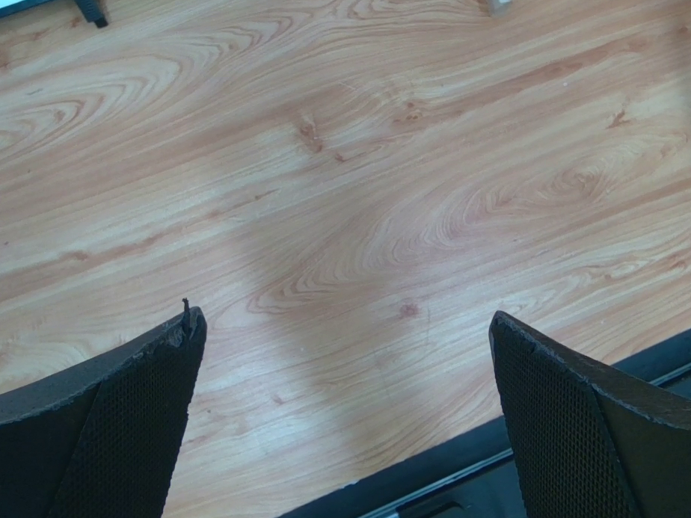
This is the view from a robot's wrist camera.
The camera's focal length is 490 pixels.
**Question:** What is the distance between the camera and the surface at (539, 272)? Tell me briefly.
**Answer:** The z-distance from the camera to the surface at (539, 272) is 42.9 centimetres.

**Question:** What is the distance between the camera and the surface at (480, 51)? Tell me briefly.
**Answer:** The z-distance from the camera to the surface at (480, 51) is 43.2 centimetres.

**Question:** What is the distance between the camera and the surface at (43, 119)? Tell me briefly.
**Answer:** The z-distance from the camera to the surface at (43, 119) is 39.1 centimetres.

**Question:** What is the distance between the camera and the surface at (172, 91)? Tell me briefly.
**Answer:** The z-distance from the camera to the surface at (172, 91) is 40.3 centimetres.

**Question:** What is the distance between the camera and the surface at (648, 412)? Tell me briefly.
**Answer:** The z-distance from the camera to the surface at (648, 412) is 7.4 centimetres.

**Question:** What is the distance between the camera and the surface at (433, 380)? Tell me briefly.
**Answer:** The z-distance from the camera to the surface at (433, 380) is 41.6 centimetres.

